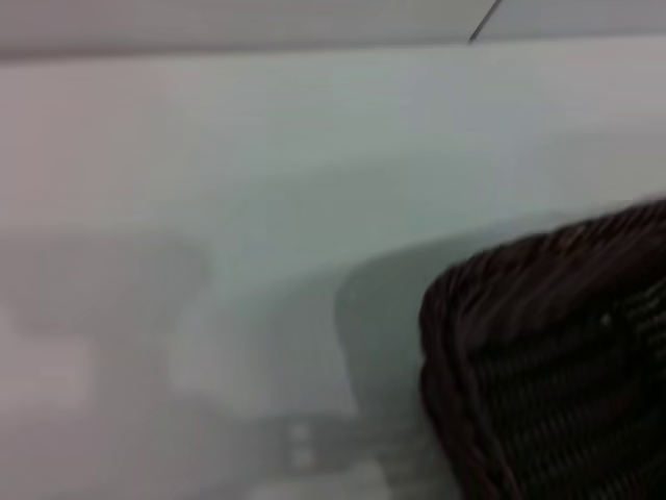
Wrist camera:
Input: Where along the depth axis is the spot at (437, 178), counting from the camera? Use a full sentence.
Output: The distance from the camera to the spot at (437, 178) is 41 cm.
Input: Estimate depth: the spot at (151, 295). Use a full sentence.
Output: The z-distance from the camera to the spot at (151, 295) is 34 cm.
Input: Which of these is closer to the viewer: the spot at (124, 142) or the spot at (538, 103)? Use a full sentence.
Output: Weighing the spot at (124, 142) against the spot at (538, 103) for camera distance, the nearer is the spot at (124, 142).
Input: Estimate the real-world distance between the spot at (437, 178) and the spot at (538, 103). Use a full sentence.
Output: distance from the spot at (437, 178) to the spot at (538, 103) is roughly 11 cm
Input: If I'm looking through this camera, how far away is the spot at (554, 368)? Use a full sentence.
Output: The image puts the spot at (554, 368) at a depth of 37 cm.
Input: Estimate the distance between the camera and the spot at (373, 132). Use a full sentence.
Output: The spot at (373, 132) has a depth from the camera of 42 cm.
